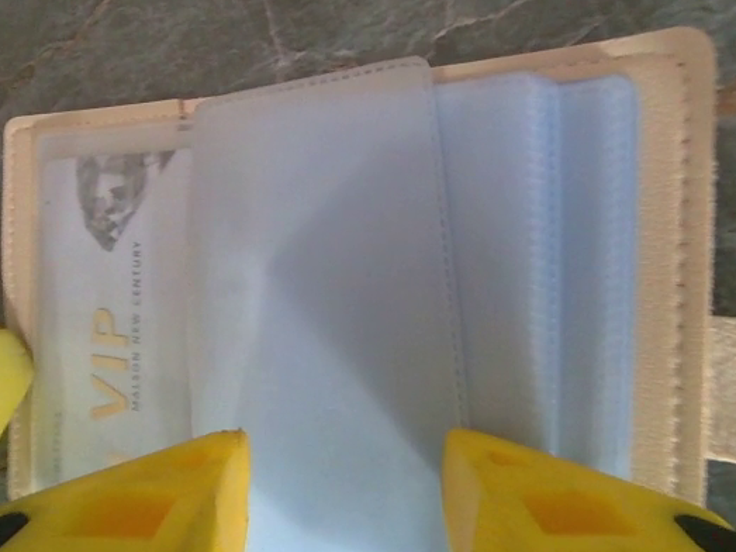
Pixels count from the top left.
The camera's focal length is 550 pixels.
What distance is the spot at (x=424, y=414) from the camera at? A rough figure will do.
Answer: About 4 in.
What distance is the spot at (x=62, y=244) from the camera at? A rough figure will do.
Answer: About 5 in.
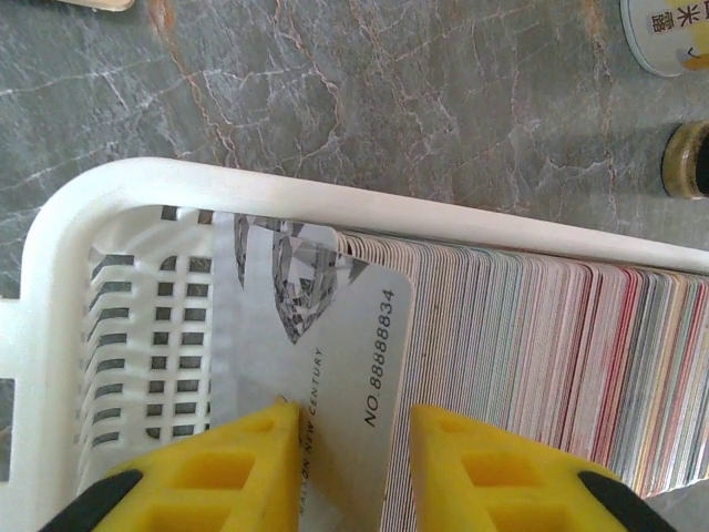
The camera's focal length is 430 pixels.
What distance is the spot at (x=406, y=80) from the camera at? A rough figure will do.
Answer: About 6 in.
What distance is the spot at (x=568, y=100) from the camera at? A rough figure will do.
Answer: About 7 in.
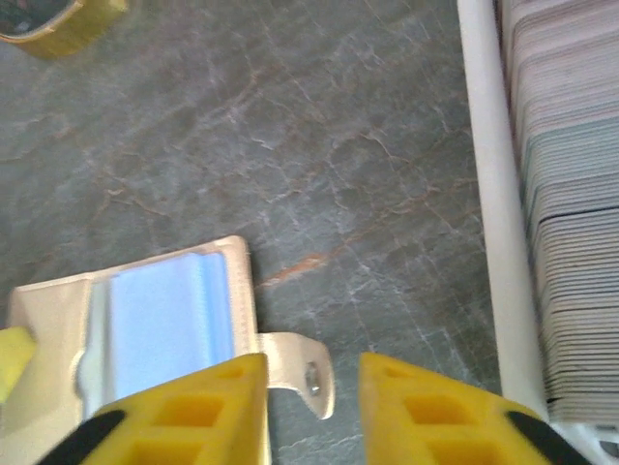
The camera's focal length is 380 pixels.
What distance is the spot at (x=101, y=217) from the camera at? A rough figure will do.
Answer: About 8 in.
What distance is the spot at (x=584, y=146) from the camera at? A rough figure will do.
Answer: About 3 in.
